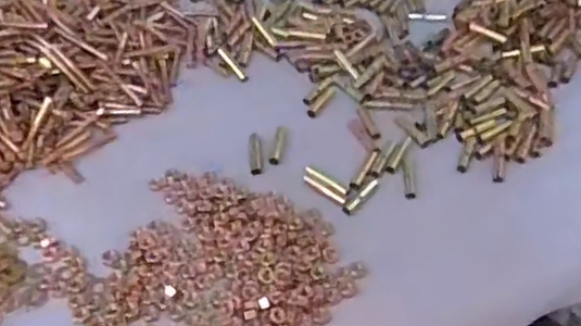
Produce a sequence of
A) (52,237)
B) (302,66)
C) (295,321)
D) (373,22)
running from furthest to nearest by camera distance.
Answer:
(373,22)
(302,66)
(52,237)
(295,321)

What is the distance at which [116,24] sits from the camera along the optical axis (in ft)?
2.315

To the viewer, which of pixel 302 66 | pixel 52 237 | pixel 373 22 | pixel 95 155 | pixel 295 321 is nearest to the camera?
pixel 295 321

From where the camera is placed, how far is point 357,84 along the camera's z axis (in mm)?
676

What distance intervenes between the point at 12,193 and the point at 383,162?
323mm

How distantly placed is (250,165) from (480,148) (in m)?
0.211

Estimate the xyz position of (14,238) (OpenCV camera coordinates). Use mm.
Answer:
(-223, 61, 537)

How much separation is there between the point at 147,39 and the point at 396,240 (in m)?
0.345

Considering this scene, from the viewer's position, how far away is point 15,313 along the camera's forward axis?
486 mm

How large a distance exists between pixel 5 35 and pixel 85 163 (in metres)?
0.150

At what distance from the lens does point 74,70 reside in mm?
641

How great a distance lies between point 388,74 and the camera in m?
0.682

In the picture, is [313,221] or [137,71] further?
[137,71]

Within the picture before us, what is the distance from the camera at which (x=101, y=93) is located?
642 mm

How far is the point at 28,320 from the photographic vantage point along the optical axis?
481mm

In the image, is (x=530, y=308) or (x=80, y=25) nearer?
(x=530, y=308)

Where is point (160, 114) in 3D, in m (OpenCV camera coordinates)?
(-0.127, -0.047, 0.646)

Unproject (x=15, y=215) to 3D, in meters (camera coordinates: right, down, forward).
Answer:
(-0.228, 0.044, 0.553)

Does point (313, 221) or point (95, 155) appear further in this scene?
point (95, 155)

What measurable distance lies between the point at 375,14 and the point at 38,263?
0.476m

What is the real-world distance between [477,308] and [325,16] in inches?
14.40

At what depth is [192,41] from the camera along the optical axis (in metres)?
0.723

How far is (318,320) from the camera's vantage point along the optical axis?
48.6 cm
